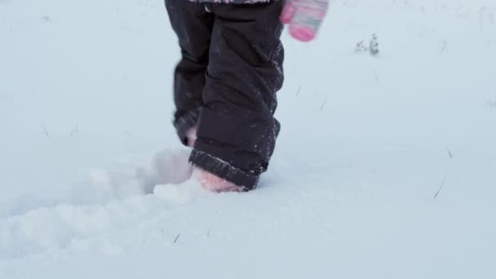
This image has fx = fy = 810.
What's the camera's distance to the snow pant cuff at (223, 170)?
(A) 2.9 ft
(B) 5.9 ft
B
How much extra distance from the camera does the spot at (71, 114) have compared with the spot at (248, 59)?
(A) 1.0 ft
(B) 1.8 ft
B
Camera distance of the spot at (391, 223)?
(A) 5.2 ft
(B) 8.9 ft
A
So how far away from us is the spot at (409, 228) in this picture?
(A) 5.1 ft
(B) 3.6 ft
A
